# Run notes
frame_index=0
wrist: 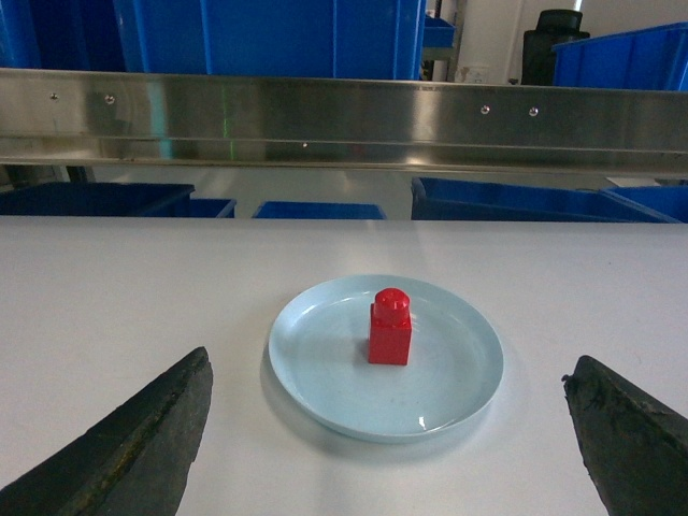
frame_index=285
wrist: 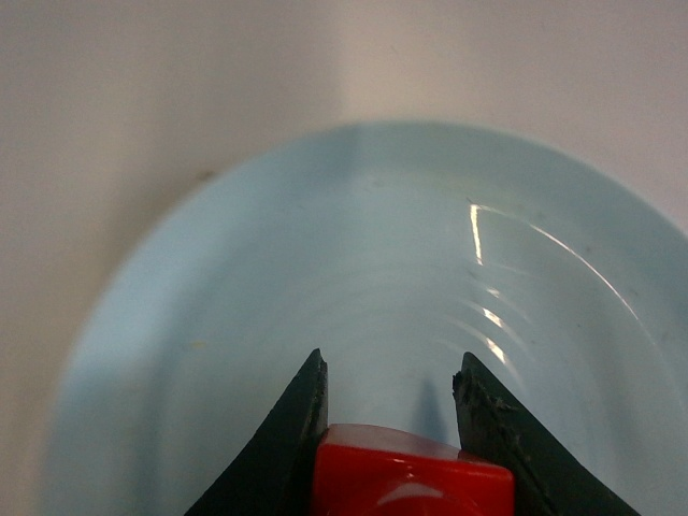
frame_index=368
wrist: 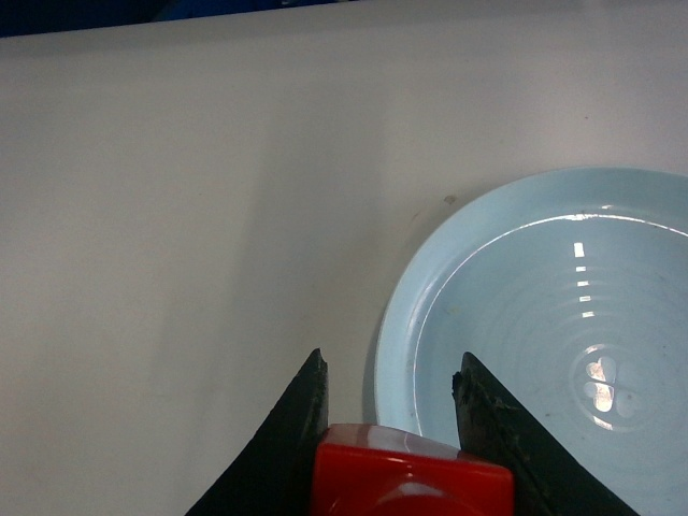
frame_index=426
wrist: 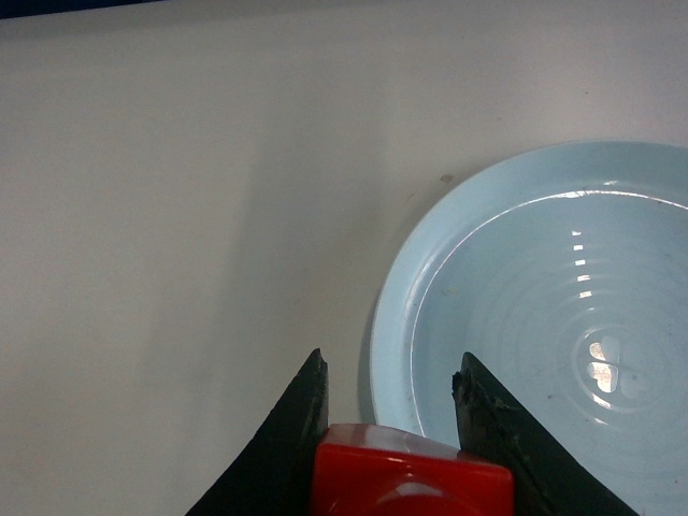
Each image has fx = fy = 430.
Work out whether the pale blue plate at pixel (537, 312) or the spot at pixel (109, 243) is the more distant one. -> spot at pixel (109, 243)
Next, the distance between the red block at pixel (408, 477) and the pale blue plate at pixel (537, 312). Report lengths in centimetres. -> 13.2
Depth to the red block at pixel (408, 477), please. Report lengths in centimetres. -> 6.5
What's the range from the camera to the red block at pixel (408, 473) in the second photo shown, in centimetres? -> 6.7
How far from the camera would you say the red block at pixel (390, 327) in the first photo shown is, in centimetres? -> 31.9
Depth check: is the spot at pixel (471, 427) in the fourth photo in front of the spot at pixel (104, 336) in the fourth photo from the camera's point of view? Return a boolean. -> True
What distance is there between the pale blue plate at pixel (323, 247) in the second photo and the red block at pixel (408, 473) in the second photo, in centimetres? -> 9.4
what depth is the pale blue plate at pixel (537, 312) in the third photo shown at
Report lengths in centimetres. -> 18.6
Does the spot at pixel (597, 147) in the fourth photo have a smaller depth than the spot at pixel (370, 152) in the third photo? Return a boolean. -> True
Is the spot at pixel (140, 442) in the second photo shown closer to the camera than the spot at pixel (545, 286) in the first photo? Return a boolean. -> True
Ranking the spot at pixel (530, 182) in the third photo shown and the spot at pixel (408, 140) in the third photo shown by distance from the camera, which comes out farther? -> spot at pixel (408, 140) in the third photo shown
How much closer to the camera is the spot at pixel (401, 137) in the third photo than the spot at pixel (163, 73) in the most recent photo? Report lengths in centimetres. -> 5.0
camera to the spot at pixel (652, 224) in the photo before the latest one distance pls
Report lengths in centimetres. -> 19.2
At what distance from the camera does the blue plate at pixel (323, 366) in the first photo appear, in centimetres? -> 33.6
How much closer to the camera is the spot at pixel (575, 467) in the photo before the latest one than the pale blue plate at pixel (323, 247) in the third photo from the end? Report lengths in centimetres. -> 8.4
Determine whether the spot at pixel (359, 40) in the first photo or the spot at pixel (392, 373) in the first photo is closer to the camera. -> spot at pixel (392, 373) in the first photo
